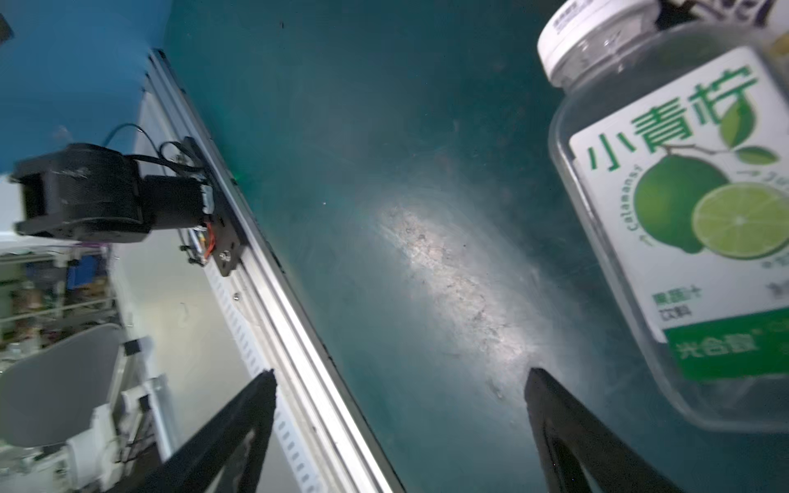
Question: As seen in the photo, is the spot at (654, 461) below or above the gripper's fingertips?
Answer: below

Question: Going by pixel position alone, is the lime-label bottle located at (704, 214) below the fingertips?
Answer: no

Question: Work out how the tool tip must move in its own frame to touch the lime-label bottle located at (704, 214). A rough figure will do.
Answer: 11 cm right, 5 cm up and 3 cm forward

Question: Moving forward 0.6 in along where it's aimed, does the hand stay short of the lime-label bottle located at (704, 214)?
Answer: yes

